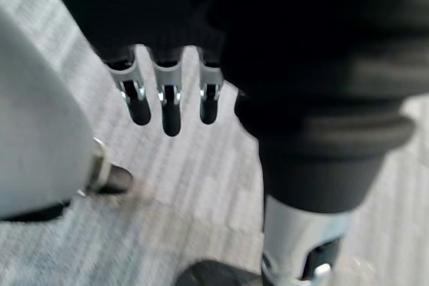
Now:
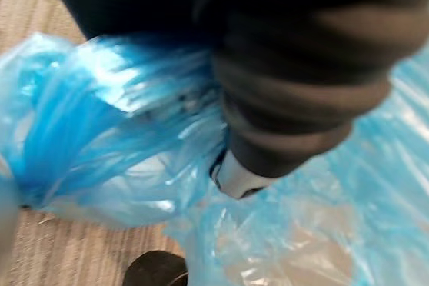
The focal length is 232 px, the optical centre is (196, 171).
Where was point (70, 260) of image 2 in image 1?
[124, 254]
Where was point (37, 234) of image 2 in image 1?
[98, 222]
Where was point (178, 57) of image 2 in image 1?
moved
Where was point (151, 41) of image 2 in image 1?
moved
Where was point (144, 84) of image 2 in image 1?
moved
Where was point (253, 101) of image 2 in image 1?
on the gripper
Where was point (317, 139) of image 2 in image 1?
on the gripper
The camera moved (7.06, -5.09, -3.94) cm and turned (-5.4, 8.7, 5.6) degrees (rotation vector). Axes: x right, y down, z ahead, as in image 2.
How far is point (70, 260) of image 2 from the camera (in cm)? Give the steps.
Match in image 1: (124, 254)
Lens distortion: small
With the camera's turn undone = (124, 254) rotated by (5.4, -8.7, -5.6) degrees = (94, 243)
Parallax in x = 94 − 70 = 24 px
Pixels from centre = 94 − 196 = -102 px
Depth = (focal length × move right − pixels from centre × move ahead) ÷ parallax = (232 × 7.06 − (-102) × (-3.94)) ÷ 24 = (1637.92 − 401.88) ÷ 24 = 1236.04 ÷ 24 = 51.5 cm
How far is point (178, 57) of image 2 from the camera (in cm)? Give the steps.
Match in image 1: it moved, so can't triangulate
Estimated depth ≈ 7.8 cm
